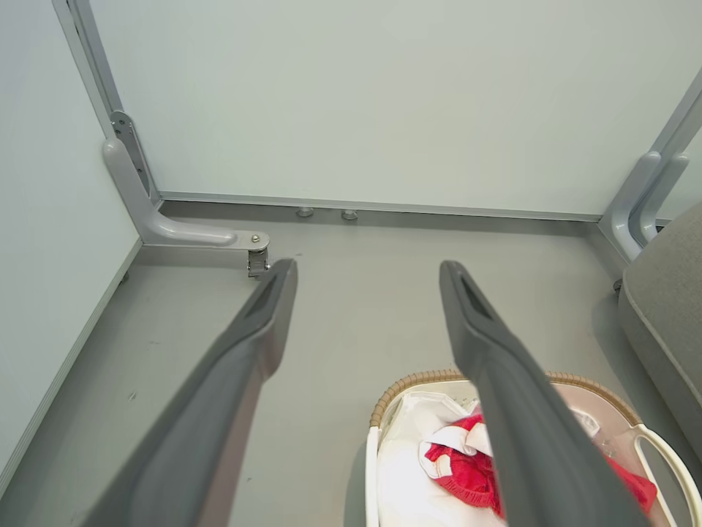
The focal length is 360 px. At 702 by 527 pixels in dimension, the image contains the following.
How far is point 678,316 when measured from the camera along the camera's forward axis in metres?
0.465

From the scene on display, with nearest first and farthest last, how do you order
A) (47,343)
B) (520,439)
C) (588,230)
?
(520,439) < (47,343) < (588,230)

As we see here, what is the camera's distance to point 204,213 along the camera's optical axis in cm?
84.8

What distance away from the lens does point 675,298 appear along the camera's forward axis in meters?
0.472

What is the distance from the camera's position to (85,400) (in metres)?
0.512

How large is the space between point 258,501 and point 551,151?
76.4 cm

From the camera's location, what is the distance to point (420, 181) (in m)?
0.730

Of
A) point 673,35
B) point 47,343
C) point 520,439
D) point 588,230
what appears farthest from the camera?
point 588,230

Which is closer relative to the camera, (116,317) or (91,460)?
(91,460)

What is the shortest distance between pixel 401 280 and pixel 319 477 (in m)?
0.394

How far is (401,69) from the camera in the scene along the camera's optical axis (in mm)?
584

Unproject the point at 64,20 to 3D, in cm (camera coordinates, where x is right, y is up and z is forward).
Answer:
(-35.0, 29.7, 42.9)

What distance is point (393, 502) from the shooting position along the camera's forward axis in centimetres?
38.1

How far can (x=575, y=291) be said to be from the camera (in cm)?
72.9

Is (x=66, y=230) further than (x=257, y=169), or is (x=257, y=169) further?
(x=257, y=169)

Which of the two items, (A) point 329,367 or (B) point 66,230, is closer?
(B) point 66,230

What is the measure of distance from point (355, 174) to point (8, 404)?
613mm

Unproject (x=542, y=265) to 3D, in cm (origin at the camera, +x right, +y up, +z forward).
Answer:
(42.9, -0.4, 78.1)

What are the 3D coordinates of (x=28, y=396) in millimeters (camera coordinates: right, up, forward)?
(-370, -152, 391)

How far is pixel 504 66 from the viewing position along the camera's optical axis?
1.895 feet

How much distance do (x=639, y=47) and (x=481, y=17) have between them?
0.888 feet

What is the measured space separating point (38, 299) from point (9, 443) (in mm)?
159

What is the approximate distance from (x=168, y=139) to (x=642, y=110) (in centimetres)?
86.7
